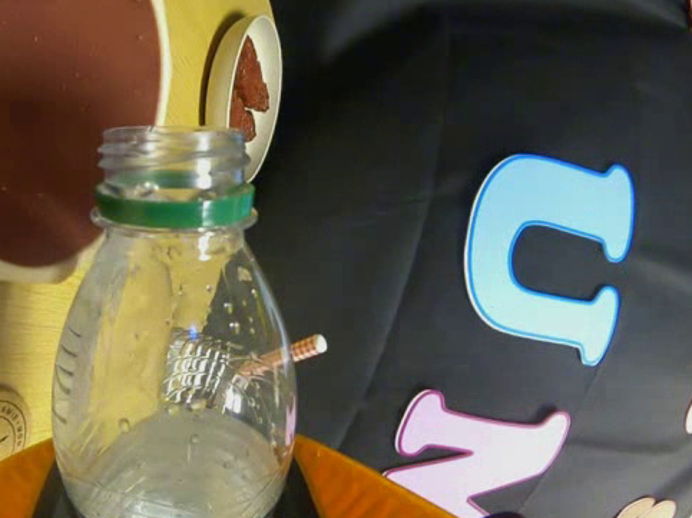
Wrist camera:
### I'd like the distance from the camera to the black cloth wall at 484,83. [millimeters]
660 mm, roughly.

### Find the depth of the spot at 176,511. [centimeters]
Around 8.8 cm.

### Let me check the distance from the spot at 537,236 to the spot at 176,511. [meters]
Just about 0.617 m.

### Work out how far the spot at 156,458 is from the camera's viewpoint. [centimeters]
That's 8.5 cm.

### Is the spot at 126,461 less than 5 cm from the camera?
no

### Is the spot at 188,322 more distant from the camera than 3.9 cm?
yes

